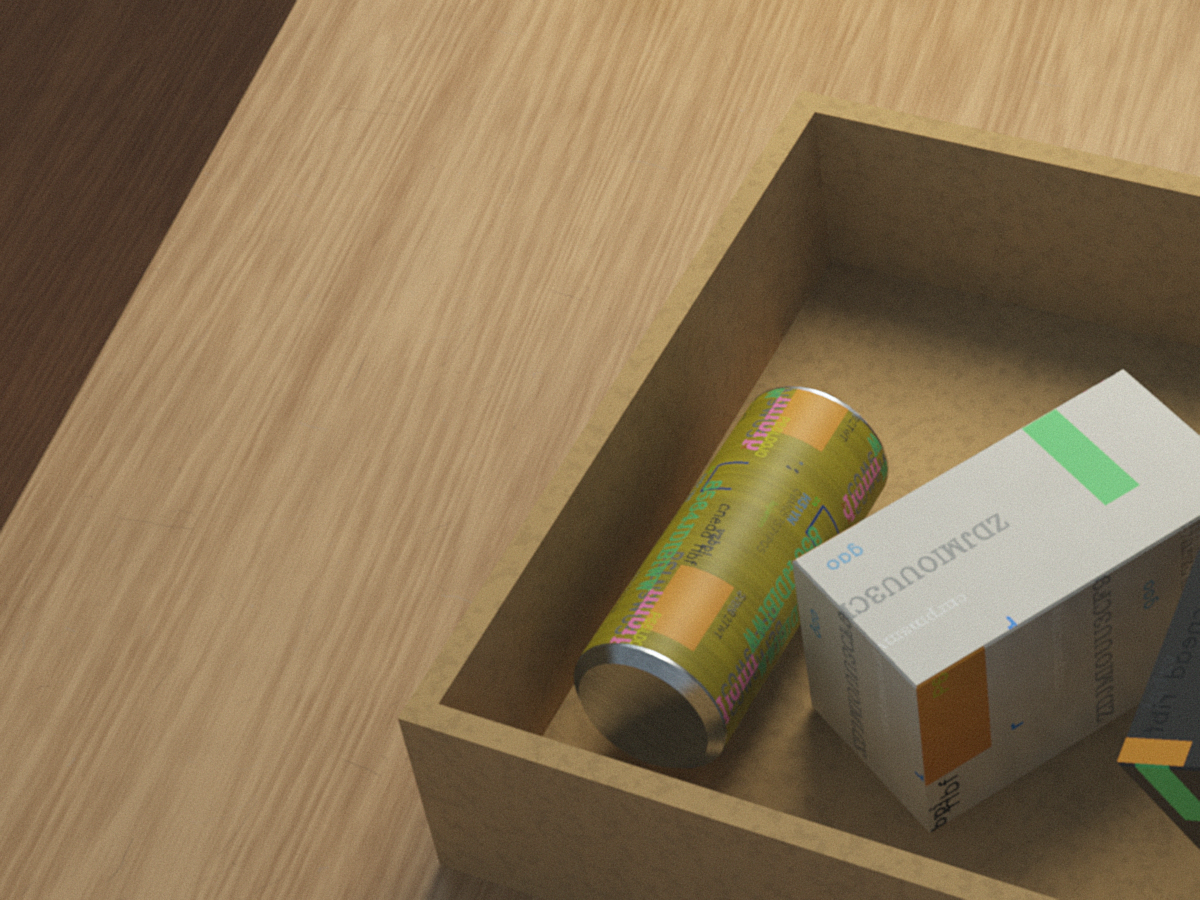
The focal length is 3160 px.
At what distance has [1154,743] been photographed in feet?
2.836

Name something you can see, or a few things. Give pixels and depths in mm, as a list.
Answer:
- box (1005, 599): 946 mm

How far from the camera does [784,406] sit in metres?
1.040

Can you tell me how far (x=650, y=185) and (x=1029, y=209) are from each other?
172 millimetres

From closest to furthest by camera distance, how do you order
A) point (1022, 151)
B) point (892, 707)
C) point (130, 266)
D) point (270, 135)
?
point (892, 707) → point (1022, 151) → point (270, 135) → point (130, 266)

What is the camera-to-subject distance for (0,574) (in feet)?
3.650

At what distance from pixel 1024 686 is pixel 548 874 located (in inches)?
6.19

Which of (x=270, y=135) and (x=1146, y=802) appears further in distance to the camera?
(x=270, y=135)

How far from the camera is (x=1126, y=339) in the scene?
3.653 feet

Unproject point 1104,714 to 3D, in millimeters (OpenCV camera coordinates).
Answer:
(159, 83, 995)

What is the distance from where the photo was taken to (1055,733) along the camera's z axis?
985 millimetres

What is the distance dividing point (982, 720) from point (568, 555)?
145 millimetres

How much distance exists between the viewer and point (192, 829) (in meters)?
1.023

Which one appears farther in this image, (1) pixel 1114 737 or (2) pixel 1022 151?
(2) pixel 1022 151

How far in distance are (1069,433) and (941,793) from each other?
0.120 meters

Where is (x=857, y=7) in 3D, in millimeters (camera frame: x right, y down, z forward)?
(103, -177, 1263)

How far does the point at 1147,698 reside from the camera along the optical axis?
2.874ft

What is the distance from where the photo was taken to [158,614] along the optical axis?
1.090 meters
